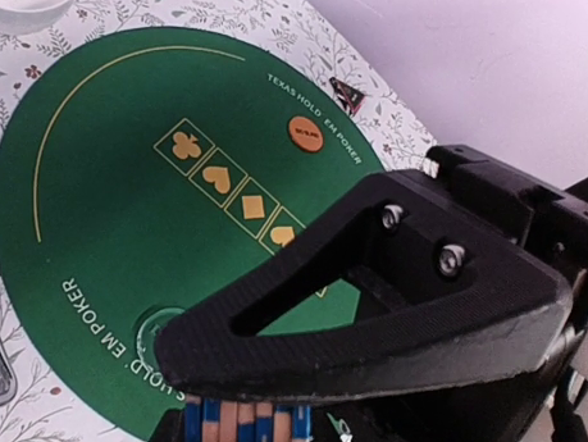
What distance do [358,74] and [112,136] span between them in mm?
431

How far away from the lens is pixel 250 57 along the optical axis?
1.738 feet

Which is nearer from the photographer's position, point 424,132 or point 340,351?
point 340,351

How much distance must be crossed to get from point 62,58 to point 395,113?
50.3cm

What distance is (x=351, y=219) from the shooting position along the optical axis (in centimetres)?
10.2

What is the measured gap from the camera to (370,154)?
59.1 centimetres

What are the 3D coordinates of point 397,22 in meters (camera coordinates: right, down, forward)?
(0.189, -0.345, 0.702)

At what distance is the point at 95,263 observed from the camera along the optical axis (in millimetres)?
319

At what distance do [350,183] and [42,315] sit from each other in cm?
38.2

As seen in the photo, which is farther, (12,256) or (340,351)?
(12,256)

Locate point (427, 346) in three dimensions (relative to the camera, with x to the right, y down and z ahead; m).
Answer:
(0.023, 0.022, 0.071)

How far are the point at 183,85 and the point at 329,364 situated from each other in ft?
1.414

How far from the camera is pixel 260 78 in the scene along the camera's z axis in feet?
1.711

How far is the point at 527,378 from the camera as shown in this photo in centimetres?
8.7

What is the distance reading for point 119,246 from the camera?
1.104ft

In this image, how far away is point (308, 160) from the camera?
51.0cm

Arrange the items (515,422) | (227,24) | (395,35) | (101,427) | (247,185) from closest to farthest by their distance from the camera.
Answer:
1. (515,422)
2. (101,427)
3. (247,185)
4. (227,24)
5. (395,35)

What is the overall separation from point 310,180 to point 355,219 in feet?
1.307

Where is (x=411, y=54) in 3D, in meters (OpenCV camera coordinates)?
(0.216, -0.294, 0.727)

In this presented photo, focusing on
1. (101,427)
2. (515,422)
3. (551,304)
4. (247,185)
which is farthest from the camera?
(247,185)

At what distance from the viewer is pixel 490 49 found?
652 mm

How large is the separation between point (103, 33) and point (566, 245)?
0.468m

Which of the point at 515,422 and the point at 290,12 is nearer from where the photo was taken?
the point at 515,422
